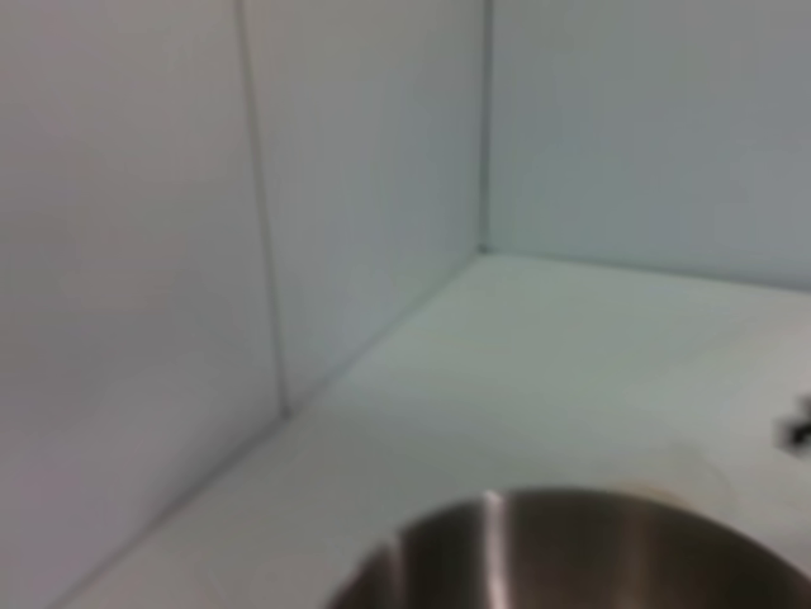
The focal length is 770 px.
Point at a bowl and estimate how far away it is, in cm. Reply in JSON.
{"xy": [583, 558], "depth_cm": 39.9}
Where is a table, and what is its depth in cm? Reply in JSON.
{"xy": [569, 367], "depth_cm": 66.6}
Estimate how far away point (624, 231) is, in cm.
84.3
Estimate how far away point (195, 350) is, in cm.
52.1
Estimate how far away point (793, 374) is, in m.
0.634
